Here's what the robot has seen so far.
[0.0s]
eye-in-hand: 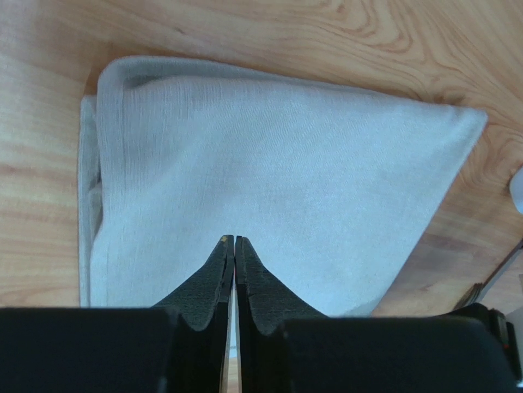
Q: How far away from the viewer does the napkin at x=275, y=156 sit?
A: Around 20.8 cm.
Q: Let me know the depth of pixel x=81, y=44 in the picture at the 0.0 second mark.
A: Around 13.7 cm.
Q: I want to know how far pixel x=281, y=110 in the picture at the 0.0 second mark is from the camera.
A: Around 19.0 cm.
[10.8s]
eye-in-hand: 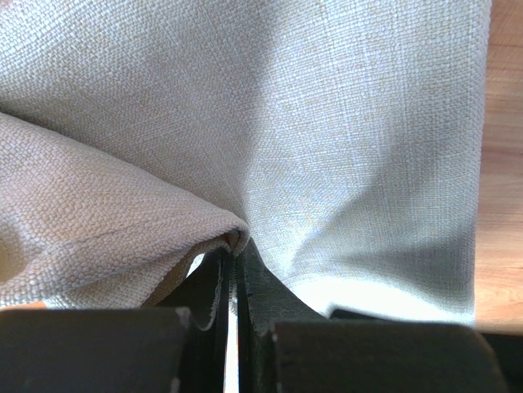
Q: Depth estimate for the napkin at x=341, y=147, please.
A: Around 12.2 cm.
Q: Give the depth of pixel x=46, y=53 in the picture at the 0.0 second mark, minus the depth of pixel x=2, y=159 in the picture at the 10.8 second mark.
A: 3.7 cm.
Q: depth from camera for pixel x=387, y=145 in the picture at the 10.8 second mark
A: Around 12.1 cm.
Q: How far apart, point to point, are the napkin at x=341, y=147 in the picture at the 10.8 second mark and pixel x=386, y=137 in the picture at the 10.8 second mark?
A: Around 1.4 cm.
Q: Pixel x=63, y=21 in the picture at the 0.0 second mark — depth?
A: Around 13.0 cm.
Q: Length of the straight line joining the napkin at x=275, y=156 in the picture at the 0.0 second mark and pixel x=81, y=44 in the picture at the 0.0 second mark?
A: Around 11.3 cm.
